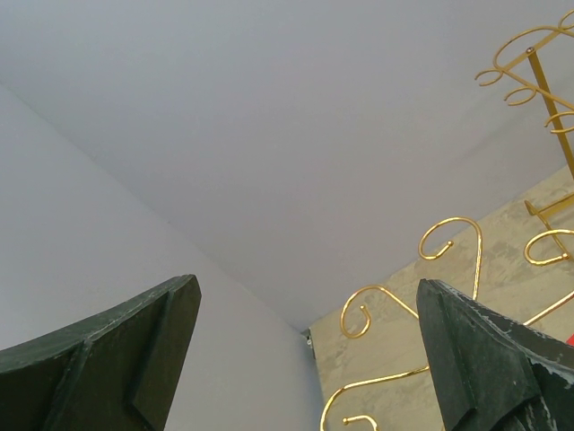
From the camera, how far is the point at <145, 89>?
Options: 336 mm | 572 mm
572 mm
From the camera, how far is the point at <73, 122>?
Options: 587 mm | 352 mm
587 mm
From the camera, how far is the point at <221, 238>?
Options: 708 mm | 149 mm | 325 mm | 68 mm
708 mm
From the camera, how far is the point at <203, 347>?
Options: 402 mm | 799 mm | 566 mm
566 mm
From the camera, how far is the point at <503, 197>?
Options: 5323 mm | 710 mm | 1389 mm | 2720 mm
710 mm
